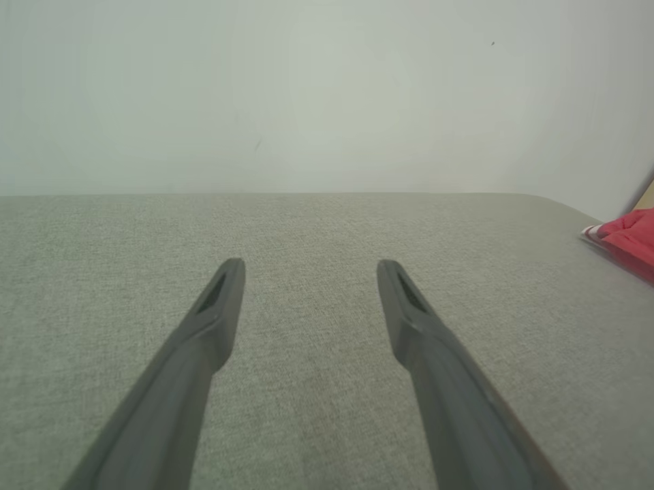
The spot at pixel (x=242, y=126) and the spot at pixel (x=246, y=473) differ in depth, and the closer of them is the spot at pixel (x=246, y=473).
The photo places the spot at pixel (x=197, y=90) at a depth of 40.9 centimeters.
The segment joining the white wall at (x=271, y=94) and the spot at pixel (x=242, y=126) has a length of 5.8 centimeters.
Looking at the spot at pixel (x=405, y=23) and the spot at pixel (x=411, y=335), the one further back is the spot at pixel (x=405, y=23).
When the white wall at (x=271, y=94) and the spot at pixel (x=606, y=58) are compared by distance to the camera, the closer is the white wall at (x=271, y=94).
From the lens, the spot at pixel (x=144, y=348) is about 13.3 centimeters away.
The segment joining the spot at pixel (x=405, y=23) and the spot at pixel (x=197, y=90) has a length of 31.2 centimeters.
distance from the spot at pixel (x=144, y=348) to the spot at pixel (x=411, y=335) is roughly 11.4 centimeters
